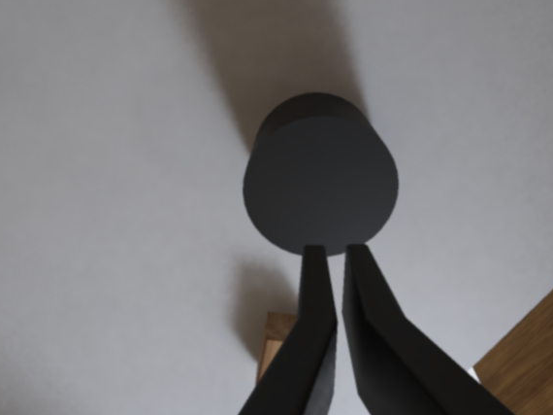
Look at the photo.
<question>Pixel 309,143 or pixel 98,107 — which is the hand nearer to?
Options: pixel 309,143 | pixel 98,107</question>
<answer>pixel 309,143</answer>
<question>gripper has to go left to reach pixel 245,187?
Options: Yes | No</question>
<answer>Yes</answer>
<question>How far to go forward till I'm level with the cylinder?
Options: 5.9 cm | 8.8 cm</question>
<answer>5.9 cm</answer>
